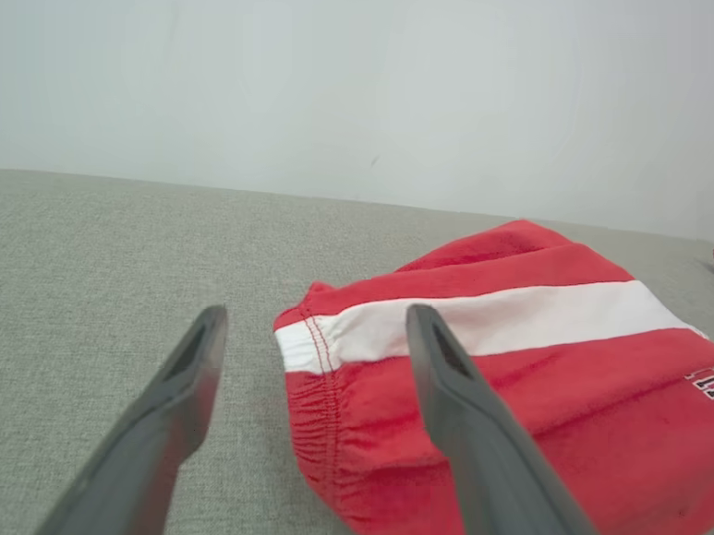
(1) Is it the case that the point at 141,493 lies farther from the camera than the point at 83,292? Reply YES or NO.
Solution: NO.
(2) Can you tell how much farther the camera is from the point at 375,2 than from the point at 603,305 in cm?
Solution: 25
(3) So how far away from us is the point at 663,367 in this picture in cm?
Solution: 22
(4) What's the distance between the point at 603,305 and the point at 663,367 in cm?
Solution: 4
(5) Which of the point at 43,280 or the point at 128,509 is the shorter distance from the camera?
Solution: point at 128,509
